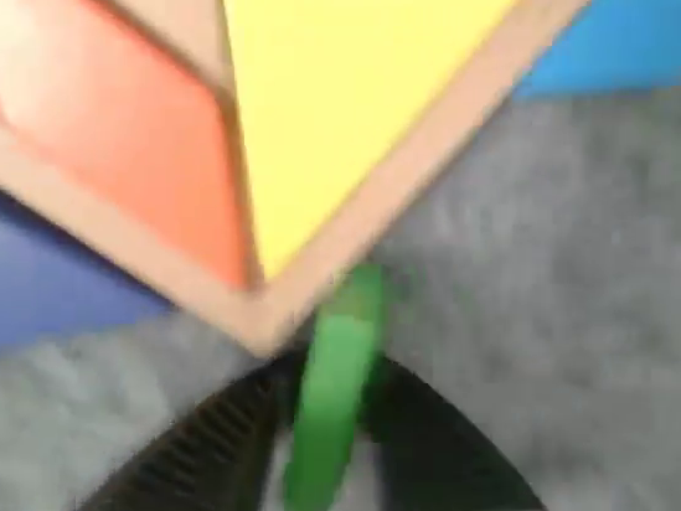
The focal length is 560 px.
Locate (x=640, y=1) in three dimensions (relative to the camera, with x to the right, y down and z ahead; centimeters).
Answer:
(4.7, -4.0, 9.0)

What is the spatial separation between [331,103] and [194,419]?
0.191ft

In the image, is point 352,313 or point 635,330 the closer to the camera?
point 352,313

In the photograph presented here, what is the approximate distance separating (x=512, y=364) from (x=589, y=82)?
6.2 centimetres

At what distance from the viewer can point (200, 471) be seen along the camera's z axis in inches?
3.37

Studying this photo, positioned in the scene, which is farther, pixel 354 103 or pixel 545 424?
pixel 545 424

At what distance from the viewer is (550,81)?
0.314ft

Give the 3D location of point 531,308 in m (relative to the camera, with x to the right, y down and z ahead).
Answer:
(0.041, 0.011, 0.122)

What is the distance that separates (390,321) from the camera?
12.1cm

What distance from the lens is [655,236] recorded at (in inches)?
4.62

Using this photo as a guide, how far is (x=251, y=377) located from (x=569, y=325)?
0.228 feet

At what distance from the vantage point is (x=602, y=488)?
0.143m

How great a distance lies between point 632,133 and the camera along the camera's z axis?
109mm

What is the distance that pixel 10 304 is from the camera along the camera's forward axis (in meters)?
0.102

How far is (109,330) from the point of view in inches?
4.53

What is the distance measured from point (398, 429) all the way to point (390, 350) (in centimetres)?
2.8

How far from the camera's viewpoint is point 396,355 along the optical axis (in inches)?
4.89

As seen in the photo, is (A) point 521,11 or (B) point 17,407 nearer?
(A) point 521,11

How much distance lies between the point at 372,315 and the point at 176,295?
37 millimetres

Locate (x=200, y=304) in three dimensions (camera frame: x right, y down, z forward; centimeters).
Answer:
(-2.6, 0.9, 10.5)
